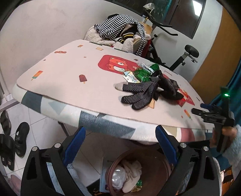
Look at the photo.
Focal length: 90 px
For this image, determine the depth of the spot at pixel (x=84, y=45). I need it in centimetres.
Answer: Estimated at 44.7 cm.
For this image, determine the depth of the table seen at (x=67, y=72). I need it in centimetres.
Answer: Estimated at 24.4 cm.
For this image, determine the depth of the brown bin seen at (x=162, y=167). I need it in centimetres.
Answer: Estimated at 29.1 cm.
